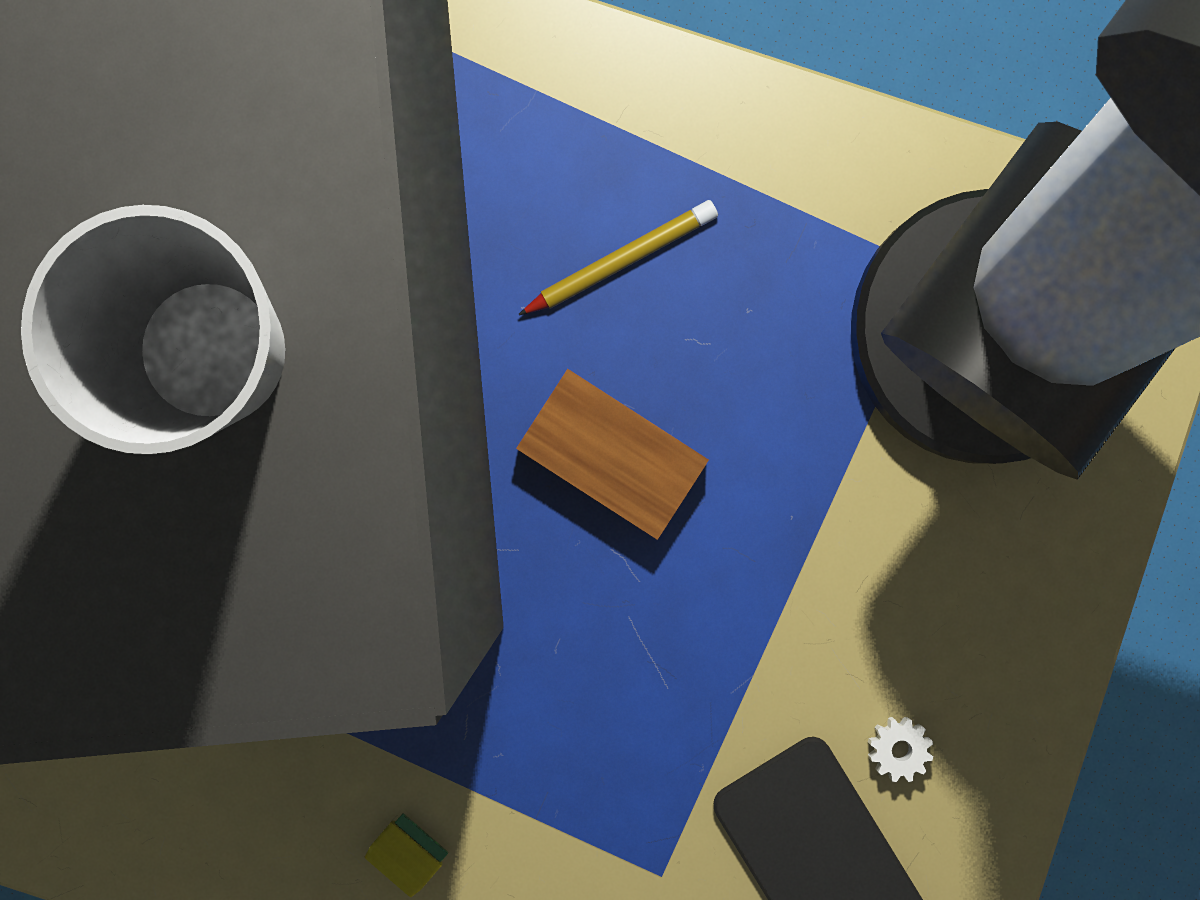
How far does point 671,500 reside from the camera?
3.944ft

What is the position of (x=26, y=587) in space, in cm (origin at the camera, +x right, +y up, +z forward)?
(-18.8, -4.5, 77.0)

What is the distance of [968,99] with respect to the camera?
1954 millimetres

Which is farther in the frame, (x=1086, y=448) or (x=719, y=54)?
(x=719, y=54)

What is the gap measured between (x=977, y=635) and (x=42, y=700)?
597 millimetres

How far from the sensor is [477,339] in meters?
1.226

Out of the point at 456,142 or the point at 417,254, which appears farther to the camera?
the point at 456,142

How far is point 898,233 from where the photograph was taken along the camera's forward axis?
1.199 metres

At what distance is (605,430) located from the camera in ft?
3.945

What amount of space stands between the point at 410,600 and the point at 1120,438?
572 mm

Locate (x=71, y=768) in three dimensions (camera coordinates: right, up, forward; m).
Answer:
(-0.276, -0.167, 1.229)

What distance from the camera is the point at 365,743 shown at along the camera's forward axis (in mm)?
1229

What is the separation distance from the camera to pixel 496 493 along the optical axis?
4.036ft

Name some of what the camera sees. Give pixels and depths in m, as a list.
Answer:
- pen [623, 257]: 1.221 m
- block [612, 454]: 1.202 m

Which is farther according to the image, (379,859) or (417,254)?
(379,859)

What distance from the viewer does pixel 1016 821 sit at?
1.228 metres

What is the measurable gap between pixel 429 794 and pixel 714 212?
0.338m

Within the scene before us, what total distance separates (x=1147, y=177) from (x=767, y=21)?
1.371 m
